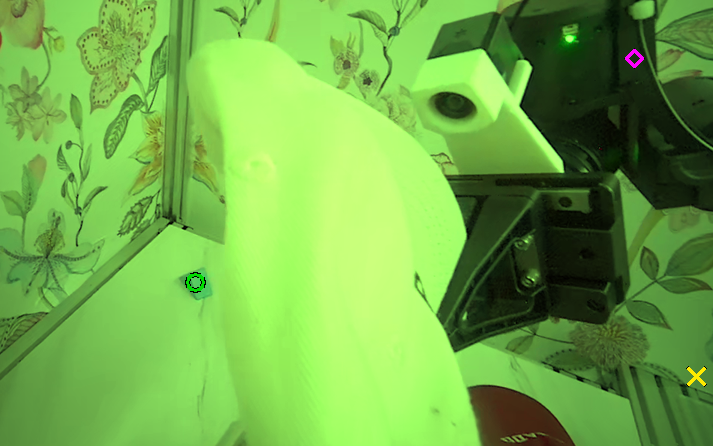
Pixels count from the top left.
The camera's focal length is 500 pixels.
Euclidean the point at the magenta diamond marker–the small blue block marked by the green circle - 57cm
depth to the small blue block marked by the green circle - 71cm
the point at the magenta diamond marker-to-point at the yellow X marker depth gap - 53cm
